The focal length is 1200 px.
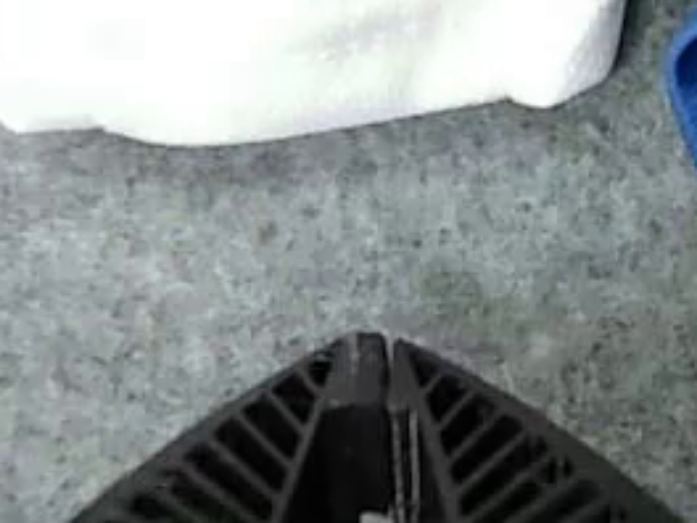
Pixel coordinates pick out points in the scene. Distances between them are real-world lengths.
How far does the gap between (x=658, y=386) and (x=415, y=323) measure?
2.8 centimetres

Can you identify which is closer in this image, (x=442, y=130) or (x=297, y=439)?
(x=297, y=439)

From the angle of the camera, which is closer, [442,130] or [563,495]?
[563,495]

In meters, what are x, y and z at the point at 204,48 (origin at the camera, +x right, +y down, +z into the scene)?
(-0.016, -0.023, 0.132)

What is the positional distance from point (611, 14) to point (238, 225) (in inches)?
1.94

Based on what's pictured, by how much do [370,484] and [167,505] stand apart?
0.02 meters

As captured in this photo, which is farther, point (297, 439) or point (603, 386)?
point (603, 386)

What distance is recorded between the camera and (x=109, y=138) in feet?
0.46

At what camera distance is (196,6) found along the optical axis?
132 mm

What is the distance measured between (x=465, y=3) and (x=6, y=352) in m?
0.07

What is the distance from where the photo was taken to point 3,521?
0.14m

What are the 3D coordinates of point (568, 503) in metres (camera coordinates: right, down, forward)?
(0.018, 0.020, 0.098)

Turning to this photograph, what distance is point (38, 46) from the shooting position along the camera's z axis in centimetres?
13.5

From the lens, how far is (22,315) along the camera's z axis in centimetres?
14.2

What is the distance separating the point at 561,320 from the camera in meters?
0.14

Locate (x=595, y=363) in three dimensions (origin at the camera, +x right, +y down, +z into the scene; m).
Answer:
(0.028, 0.011, 0.135)

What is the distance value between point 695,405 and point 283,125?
0.06 metres

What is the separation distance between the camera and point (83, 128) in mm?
142

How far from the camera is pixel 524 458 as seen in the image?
4.22 inches

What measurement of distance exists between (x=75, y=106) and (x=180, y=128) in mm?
12

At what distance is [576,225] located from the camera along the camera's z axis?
0.444ft
